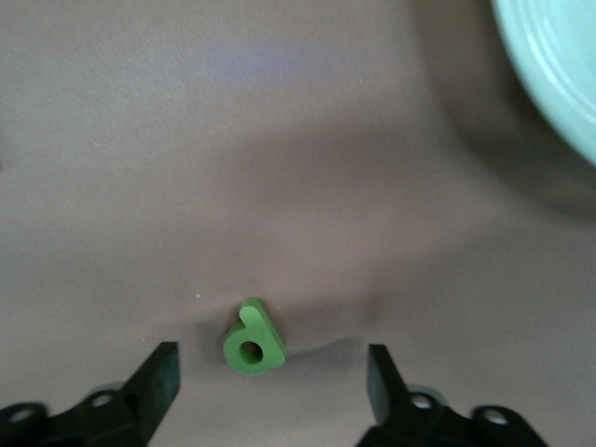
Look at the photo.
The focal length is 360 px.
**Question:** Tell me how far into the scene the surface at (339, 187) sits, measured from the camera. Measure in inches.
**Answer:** 5.6 inches.

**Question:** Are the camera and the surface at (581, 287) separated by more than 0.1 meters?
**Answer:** Yep.

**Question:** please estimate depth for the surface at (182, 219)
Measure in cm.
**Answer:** 14.6 centimeters.

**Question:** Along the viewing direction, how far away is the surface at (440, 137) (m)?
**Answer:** 0.136 meters.

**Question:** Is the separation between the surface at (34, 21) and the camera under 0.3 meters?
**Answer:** Yep.

